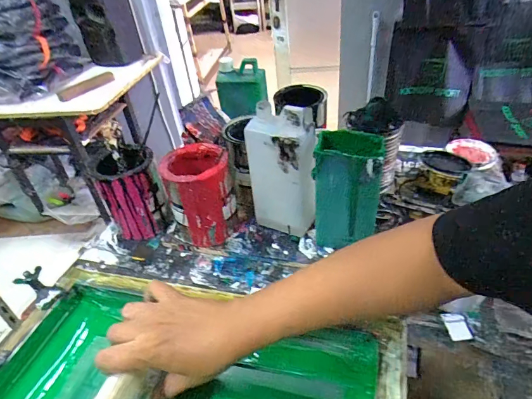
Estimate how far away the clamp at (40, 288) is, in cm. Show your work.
Opposite edges: (24, 271), (51, 300)
Physical size ≈ 5.7 cm
Apparent size = √((51 − 24)² + (300 − 271)²) = 40 px
Focal length ≈ 360 px
Distance from the camera = focal length × physical size ÷ apparent size = 360 × 5.7 ÷ 40 = 51.3 cm
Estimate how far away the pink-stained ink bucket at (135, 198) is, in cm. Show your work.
Opposite edges: (119, 147), (148, 240)
Physical size ≈ 18.0 cm
Apparent size = √((148 − 119)² + (240 − 147)²) = 97 px
Distance from the camera = focal length × physical size ÷ apparent size = 360 × 18.0 ÷ 97 = 66.8 cm
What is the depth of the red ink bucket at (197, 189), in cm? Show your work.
Opposite edges: (197, 143), (197, 246)
Physical size ≈ 18.0 cm
Apparent size = 246 − 143 = 103 px
Distance from the camera = focal length × physical size ÷ apparent size = 360 × 18.0 ÷ 103 = 62.9 cm
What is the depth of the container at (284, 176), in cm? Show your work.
Opposite edges: (289, 105), (286, 233)
Physical size ≈ 20.6 cm
Apparent size = √((289 − 286)² + (233 − 105)²) = 128 px
Distance from the camera = focal length × physical size ÷ apparent size = 360 × 20.6 ÷ 128 = 57.9 cm
